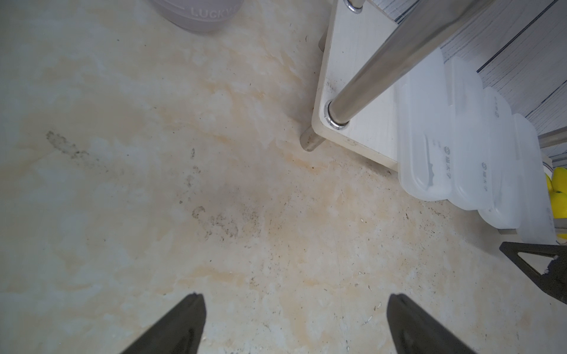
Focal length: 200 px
Find the distance between the lilac bowl at x=200, y=15 and the camera. Give it in inches. Digits only. 7.1
Which horizontal and vertical shift centers the end effector on the lilac bowl at x=200, y=15, in inches? 3.3 left and 5.4 up
